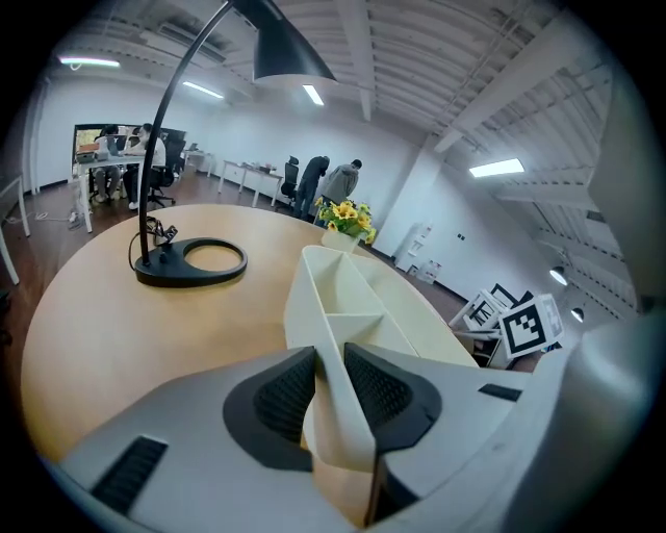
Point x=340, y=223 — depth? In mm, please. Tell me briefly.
Looking through the camera, point x=340, y=223 is about 472 millimetres away.
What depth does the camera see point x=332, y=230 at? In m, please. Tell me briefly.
The depth of point x=332, y=230 is 0.492 metres.
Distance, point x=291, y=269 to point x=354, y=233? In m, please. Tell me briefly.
The real-world distance between point x=291, y=269 and point x=354, y=233 is approximately 0.246 metres.
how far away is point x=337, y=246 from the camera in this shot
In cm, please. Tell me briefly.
Seen from the camera, point x=337, y=246 lies at a depth of 50.4 centimetres.
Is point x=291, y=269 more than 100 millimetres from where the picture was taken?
yes
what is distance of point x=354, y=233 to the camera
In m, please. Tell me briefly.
From the viewpoint of this photo, point x=354, y=233 is 0.482 metres away.
